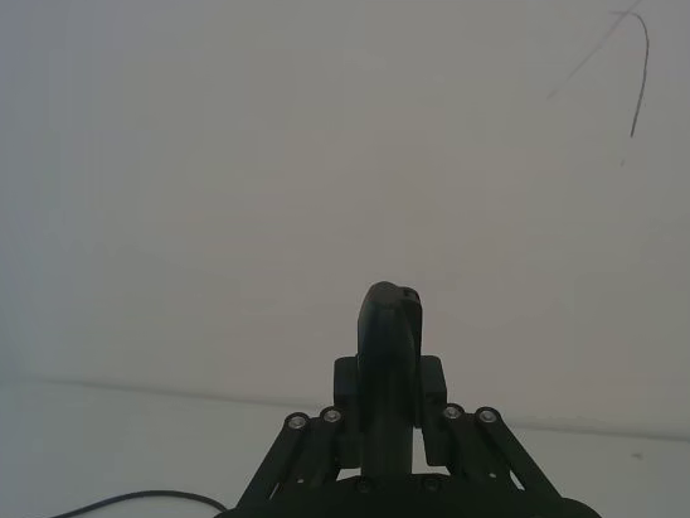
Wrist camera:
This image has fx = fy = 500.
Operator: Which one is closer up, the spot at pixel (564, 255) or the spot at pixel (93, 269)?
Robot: the spot at pixel (564, 255)
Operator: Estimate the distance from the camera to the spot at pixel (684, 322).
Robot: 42.5 cm
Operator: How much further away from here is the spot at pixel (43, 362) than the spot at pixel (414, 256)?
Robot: 15.0 cm
